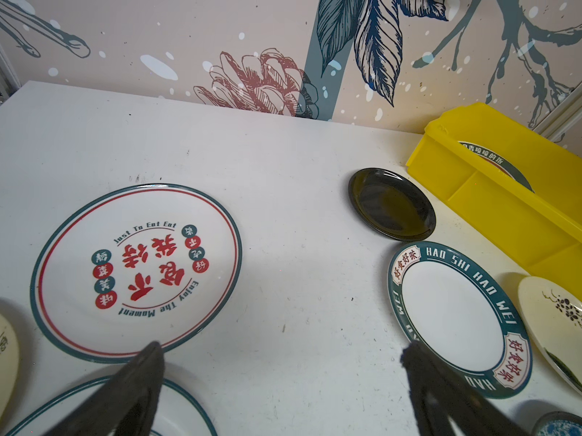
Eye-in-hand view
Is the black plate at column 390, row 202 or the thin-rimmed plate at column 135, row 276 nearer my end effector? Answer in a sentence.
=> My pick is the thin-rimmed plate.
